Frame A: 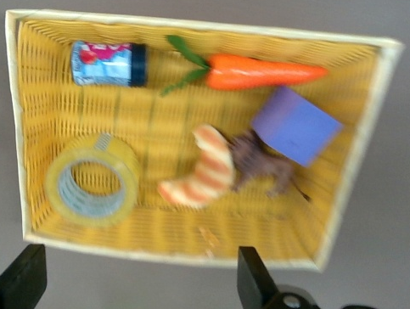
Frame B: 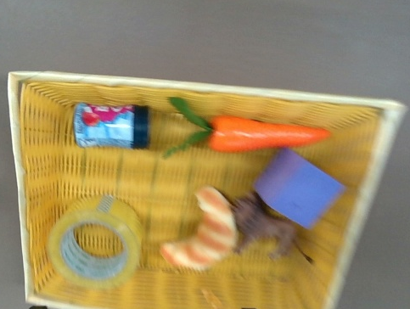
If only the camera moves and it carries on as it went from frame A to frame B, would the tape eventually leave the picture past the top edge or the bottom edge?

The bottom edge.

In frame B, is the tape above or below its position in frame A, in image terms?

Below.

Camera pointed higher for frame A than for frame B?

No.

